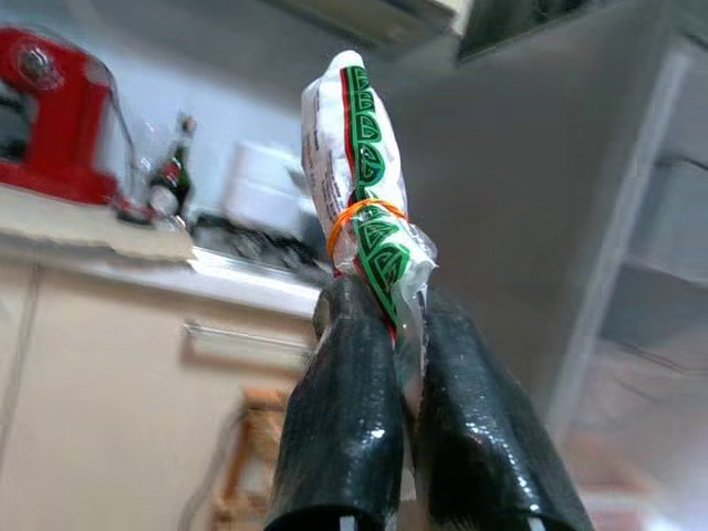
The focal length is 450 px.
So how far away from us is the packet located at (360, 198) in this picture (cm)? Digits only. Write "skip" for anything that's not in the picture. 11.2
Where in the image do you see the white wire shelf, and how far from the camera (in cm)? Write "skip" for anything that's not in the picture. skip
